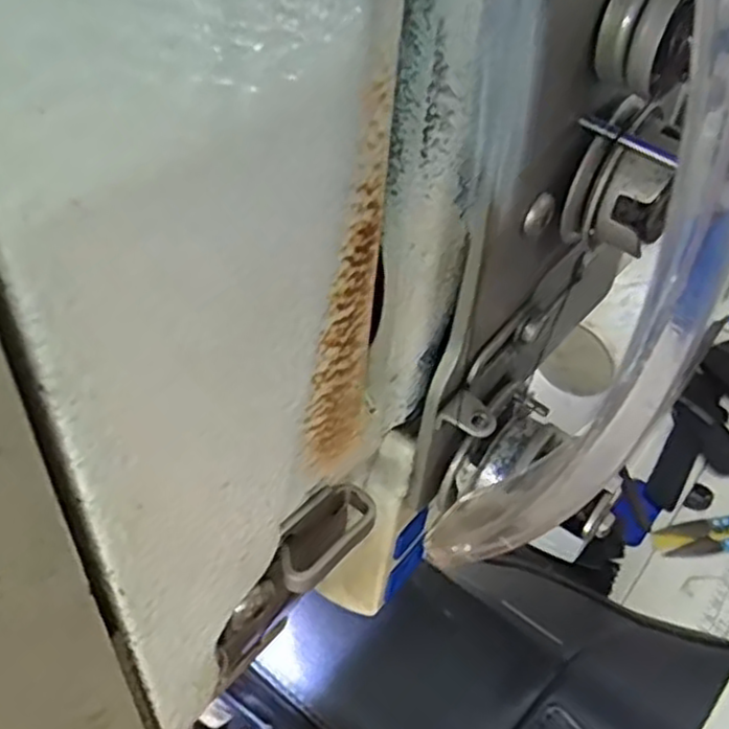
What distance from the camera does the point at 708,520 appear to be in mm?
496

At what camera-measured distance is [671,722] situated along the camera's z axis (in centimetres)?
26.5

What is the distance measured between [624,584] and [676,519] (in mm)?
70

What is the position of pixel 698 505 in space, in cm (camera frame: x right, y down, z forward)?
(22.7, 9.6, 51.0)

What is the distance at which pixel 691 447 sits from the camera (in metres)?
0.53

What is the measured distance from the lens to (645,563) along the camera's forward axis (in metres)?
0.48

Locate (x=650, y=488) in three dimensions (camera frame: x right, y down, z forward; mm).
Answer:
(194, 84, 512)

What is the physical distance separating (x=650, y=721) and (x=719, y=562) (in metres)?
0.24

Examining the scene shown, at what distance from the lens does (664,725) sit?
26.2cm

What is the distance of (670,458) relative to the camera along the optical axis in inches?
20.69

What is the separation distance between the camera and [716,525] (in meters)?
0.49

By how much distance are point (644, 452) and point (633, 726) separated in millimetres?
293

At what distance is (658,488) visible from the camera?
0.51 metres

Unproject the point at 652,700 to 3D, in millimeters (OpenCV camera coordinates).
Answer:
(104, 121, 273)

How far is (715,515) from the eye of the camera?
0.51 meters

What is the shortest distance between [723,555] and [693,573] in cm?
2.4
